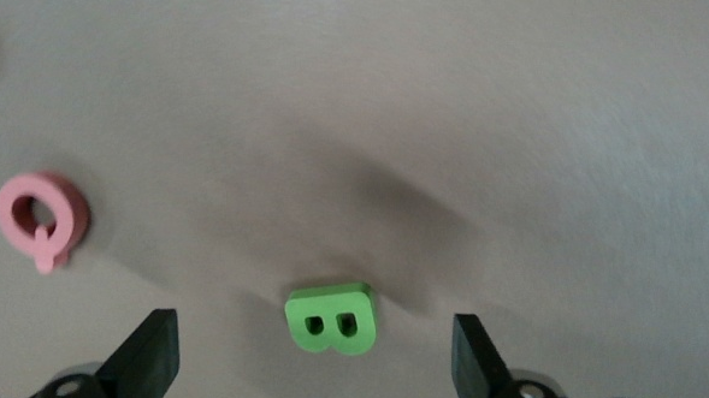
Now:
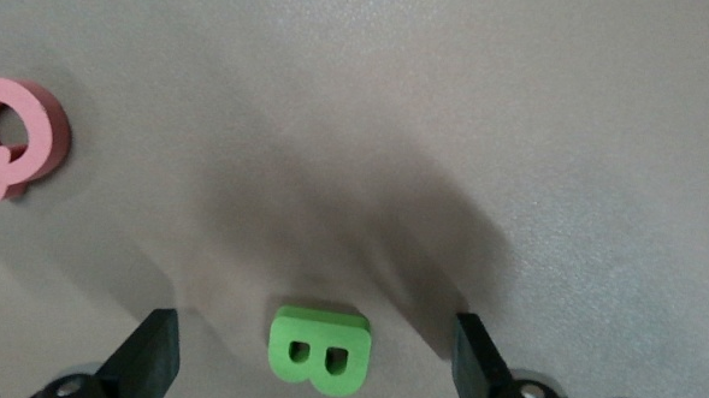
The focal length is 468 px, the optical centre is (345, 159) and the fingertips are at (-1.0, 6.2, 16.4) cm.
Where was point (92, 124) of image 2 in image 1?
[99, 190]
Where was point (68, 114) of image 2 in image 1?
[78, 188]
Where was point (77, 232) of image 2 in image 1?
[117, 276]
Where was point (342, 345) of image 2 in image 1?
[348, 310]
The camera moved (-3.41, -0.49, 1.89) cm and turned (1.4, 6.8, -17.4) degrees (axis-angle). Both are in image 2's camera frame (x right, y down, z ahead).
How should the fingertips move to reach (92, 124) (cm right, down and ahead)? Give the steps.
Same point in image 1: (99, 190)
Lens distortion: small
Without the rotation = (99, 190) rotated by (-1.4, -6.8, 17.4) degrees = (24, 115)
Disparity in x = 24 − 92 = -68 px
Pixels from centre = 24 − 345 = -321 px
Depth = (focal length × move right − pixels from centre × move ahead) ÷ disparity = (468 × (-3.41) − (-321) × 1.89) ÷ (-68) = (-1595.88 − (-606.69)) ÷ (-68) = -989.19 ÷ (-68) = 14.5 cm
Right of the camera = (x − centre x) × depth ÷ focal length = (92 − 345) × 14.5 ÷ 468 = -7.8 cm
Down from the camera = (y − centre y) × depth ÷ focal length = (124 − 159) × 14.5 ÷ 468 = -1.1 cm
From the fingertips = (right, down, depth) − fingertips = (-7.8, -1.1, 14.5) − (-1.0, 6.2, 16.4) = (-6.8, -7.3, -1.9) cm
Between the fingers? no
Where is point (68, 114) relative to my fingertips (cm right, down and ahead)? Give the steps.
Same point in image 1: (78, 188)
Lens distortion: small
Without the rotation = (78, 188) rotated by (-1.4, -6.8, 17.4) degrees = (2, 106)
Disparity in x = 2 − 68 = -66 px
Pixels from centre = 2 − 345 = -343 px
Depth = (focal length × move right − pixels from centre × move ahead) ÷ disparity = (468 × (-3.41) − (-343) × 1.89) ÷ (-66) = (-1595.88 − (-648.27)) ÷ (-66) = -947.61 ÷ (-66) = 14.4 cm
Right of the camera = (x − centre x) × depth ÷ focal length = (68 − 345) × 14.4 ÷ 468 = -8.5 cm
Down from the camera = (y − centre y) × depth ÷ focal length = (114 − 159) × 14.4 ÷ 468 = -1.4 cm
From the fingertips = (right, down, depth) − fingertips = (-8.5, -1.4, 14.4) − (-1.0, 6.2, 16.4) = (-7.5, -7.6, -2.0) cm
Between the fingers? no
